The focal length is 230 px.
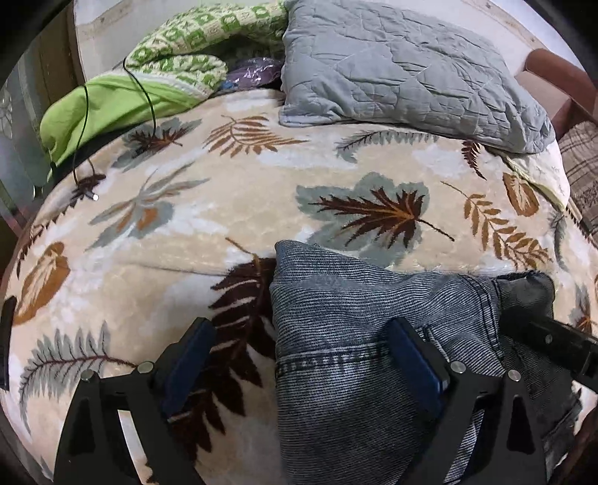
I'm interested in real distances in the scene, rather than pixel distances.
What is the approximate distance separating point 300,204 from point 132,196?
0.216 metres

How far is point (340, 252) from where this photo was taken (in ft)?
0.576

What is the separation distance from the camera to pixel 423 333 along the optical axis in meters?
0.105

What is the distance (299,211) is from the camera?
20.4 cm

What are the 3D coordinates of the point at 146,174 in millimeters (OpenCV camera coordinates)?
(-214, -116, 258)

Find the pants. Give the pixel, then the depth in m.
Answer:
(347, 309), 0.103 m

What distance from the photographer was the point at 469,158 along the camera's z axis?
0.980ft

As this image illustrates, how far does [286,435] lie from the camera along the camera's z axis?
81 millimetres

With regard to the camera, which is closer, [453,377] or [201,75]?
[453,377]

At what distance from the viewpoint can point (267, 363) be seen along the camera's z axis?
0.126 m

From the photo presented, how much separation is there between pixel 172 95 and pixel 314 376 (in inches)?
18.32

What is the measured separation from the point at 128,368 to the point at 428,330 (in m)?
0.190

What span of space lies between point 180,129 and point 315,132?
246 millimetres

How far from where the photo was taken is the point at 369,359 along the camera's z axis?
0.311 ft

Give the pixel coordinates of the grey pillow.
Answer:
[403,71]

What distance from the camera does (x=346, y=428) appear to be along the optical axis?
7.9 centimetres

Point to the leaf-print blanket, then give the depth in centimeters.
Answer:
(231,209), 20.3 centimeters

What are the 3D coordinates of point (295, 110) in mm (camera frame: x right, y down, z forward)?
(-4, -246, 330)

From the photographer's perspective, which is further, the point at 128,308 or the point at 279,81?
the point at 279,81

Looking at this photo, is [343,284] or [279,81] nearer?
[343,284]
